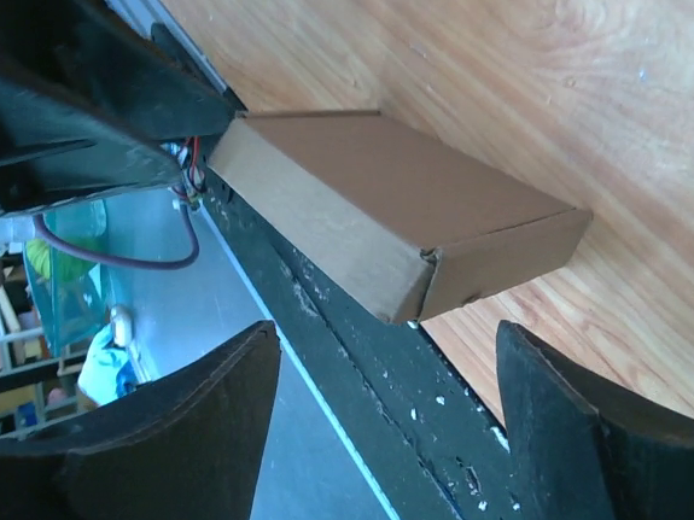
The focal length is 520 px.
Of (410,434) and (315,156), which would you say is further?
(410,434)

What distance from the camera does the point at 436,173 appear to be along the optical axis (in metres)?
0.21

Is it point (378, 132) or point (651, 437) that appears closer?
point (651, 437)

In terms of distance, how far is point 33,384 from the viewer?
404.1cm

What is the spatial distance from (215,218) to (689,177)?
1.275 feet

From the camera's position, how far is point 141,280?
728 mm

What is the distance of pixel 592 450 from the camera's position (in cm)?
7.2

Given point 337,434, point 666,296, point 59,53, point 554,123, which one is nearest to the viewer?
point 666,296

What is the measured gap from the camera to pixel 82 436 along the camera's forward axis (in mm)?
68

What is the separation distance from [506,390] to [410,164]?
113 mm

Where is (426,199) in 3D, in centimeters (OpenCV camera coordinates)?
(2.8, -2.1, 18.2)

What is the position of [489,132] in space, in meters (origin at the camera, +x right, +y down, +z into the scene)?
(0.063, -0.056, 0.223)

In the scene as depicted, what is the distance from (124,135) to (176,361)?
495 mm

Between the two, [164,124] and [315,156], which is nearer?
[315,156]

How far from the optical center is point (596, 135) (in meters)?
0.18

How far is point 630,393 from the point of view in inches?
3.26

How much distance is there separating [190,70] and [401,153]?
313 mm

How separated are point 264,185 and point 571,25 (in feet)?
0.42

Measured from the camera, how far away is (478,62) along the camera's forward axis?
0.22 m

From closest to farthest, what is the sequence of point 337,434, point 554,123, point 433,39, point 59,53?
point 554,123
point 433,39
point 59,53
point 337,434

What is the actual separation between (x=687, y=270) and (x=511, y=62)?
0.11 m

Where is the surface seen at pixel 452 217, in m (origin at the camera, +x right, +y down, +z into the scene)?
(0.035, -0.014, 0.170)

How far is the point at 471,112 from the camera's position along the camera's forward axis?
0.23 metres
